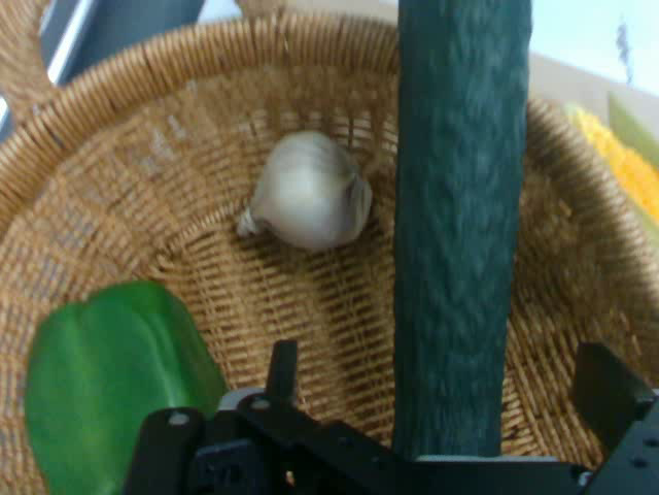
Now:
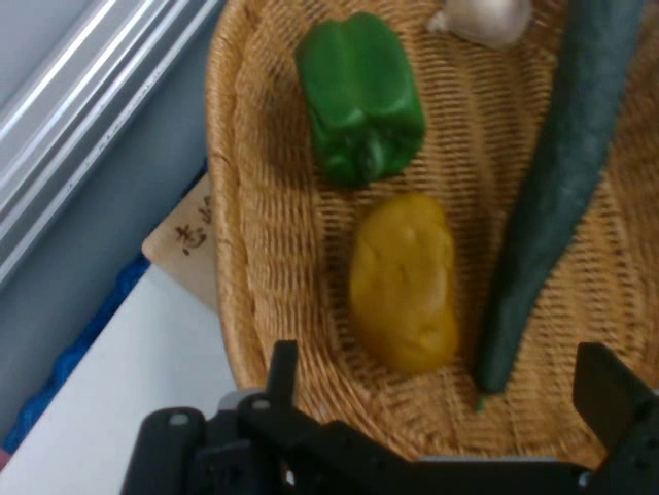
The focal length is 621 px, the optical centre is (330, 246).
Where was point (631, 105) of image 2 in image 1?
[539, 307]
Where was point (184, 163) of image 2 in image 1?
hidden
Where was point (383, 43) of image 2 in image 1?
[135, 349]
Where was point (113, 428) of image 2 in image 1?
out of view
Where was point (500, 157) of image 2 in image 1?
[373, 410]
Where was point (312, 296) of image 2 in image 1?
out of view
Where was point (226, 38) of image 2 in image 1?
out of view
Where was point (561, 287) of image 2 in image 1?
out of view
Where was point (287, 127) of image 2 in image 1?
hidden
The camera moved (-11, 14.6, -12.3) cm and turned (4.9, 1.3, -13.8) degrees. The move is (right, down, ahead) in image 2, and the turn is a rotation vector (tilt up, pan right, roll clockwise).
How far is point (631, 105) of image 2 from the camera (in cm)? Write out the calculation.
Match in image 1: (539, 307)
Lens distortion: small
With the camera's turn undone = (539, 307) rotated by (-4.9, -1.3, 13.8) degrees = (500, 407)
Disparity in y = 407 - 105 = 302 px
Pixels from centre = 407 - 246 = 161 px
Depth = (focal length · move down - pixels from centre · move ahead) / disparity = (621 · 14.6 - 161 · (-12.3)) / 302 = (9066.6 - (-1980.3)) / 302 = 11046.9 / 302 = 36.6 cm
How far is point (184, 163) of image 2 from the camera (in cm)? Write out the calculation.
Match in image 1: hidden, so can't triangulate
Depth by eye ≈ 72.8 cm
